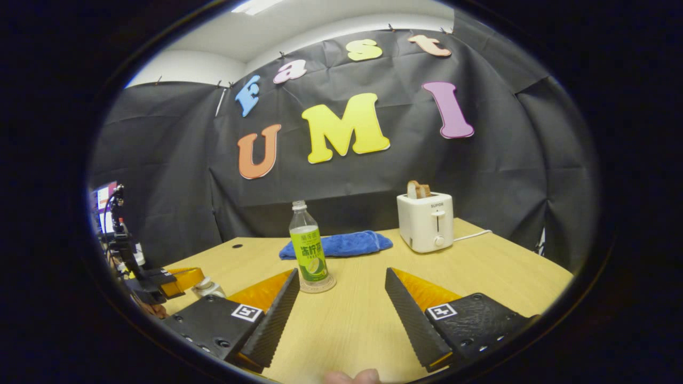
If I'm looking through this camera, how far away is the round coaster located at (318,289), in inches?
I'd say 12.1 inches.

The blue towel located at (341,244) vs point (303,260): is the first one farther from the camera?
Yes

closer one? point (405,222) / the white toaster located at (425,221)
Closer: the white toaster located at (425,221)

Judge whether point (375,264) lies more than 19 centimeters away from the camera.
Yes

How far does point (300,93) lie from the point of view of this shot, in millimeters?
I'd say 739 millimeters.

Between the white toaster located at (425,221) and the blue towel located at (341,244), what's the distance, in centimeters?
roughly 27.7 centimeters

